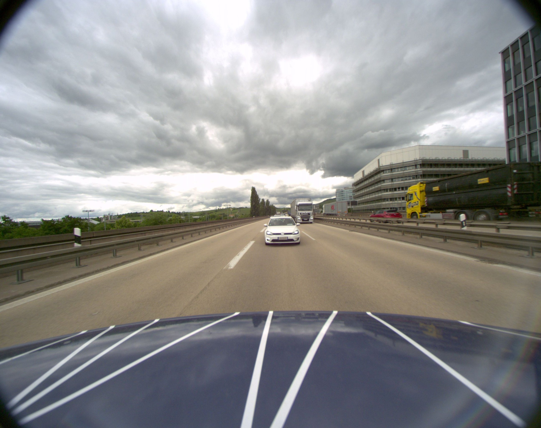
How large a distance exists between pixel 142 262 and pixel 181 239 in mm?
6633

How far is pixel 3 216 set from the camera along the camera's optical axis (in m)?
46.4

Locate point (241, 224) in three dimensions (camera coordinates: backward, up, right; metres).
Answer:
(-32.82, -1.38, -5.21)

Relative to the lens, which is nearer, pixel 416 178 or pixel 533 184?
pixel 533 184

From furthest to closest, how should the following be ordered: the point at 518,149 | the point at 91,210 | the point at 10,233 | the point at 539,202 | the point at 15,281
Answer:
the point at 91,210, the point at 10,233, the point at 518,149, the point at 539,202, the point at 15,281

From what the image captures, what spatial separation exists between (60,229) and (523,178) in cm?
7674

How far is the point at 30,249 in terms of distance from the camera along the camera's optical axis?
17.9 feet

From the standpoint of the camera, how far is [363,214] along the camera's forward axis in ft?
158

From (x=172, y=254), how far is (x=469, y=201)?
19.8 m

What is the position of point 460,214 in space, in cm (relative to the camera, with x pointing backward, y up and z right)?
(-1532, 11, 1521)

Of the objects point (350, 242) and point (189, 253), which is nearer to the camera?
point (189, 253)

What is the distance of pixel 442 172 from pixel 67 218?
128 meters

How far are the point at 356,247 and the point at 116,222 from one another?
75683mm

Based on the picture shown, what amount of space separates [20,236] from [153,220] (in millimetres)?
27090

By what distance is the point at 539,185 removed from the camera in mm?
9670

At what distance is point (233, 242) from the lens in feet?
38.4

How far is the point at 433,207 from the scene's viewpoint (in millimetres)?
16941

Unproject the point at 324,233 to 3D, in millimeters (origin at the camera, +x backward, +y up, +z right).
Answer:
(-15816, -1404, 4445)

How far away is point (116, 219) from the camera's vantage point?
202 ft

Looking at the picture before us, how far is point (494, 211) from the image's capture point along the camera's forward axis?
1278cm

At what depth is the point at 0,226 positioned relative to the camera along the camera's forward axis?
148 feet

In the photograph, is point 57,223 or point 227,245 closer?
point 227,245

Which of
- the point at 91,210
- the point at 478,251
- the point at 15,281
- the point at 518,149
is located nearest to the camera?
the point at 15,281
